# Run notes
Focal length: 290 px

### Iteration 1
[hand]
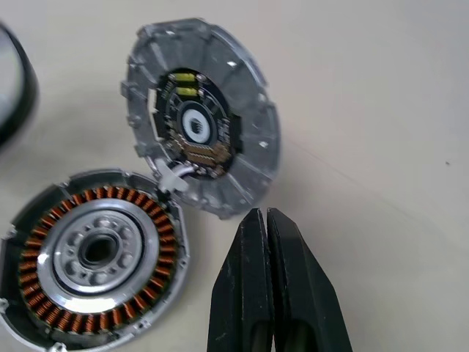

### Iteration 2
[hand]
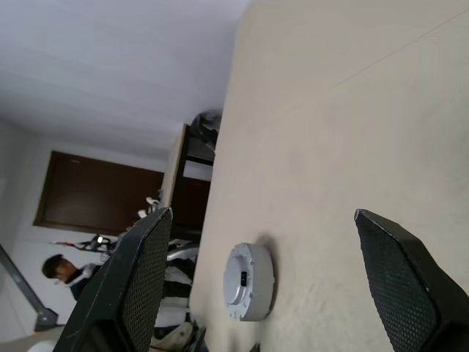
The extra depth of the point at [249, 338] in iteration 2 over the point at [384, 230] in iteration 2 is 297 mm.
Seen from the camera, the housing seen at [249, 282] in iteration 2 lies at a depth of 330 mm.
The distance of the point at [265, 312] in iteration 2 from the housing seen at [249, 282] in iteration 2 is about 39 mm.
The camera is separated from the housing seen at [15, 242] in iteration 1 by 134 mm.
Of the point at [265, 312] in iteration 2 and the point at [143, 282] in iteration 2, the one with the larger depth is the point at [265, 312] in iteration 2.
